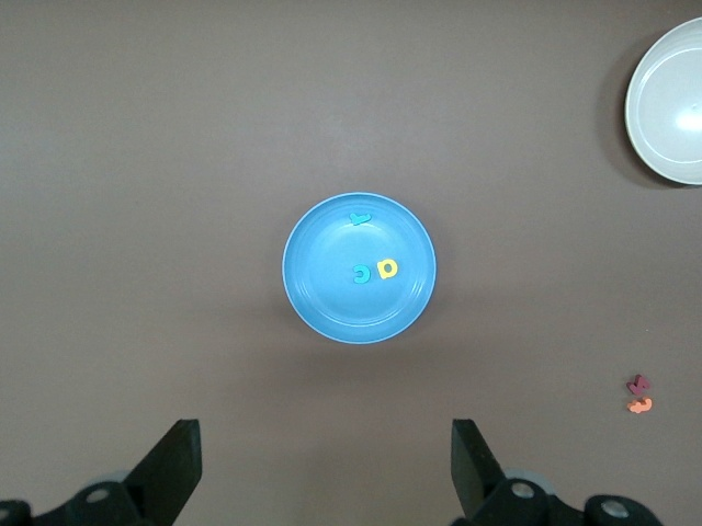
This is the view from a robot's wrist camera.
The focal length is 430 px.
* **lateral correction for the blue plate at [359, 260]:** right
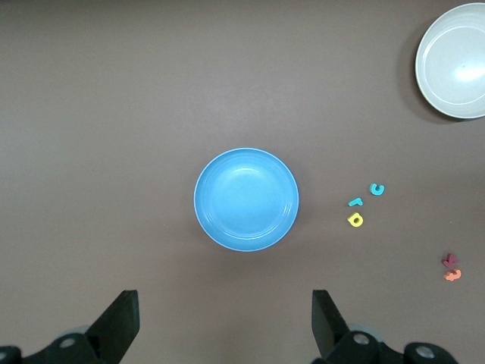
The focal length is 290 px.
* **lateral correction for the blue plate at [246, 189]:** right
